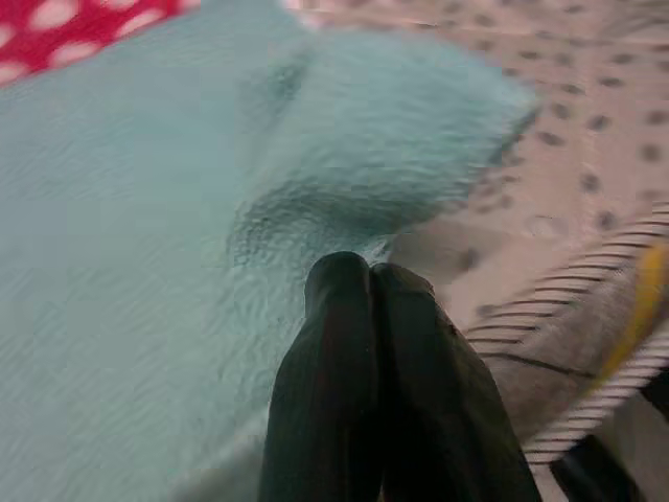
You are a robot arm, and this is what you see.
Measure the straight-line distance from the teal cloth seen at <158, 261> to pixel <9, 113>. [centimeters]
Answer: My estimate is 7.9 cm.
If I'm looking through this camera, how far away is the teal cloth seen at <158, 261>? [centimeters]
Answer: Roughly 10.6 cm from the viewpoint.
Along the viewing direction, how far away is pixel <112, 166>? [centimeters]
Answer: Maybe 12.0 cm.
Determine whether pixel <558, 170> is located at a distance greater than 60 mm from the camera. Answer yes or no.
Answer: Yes
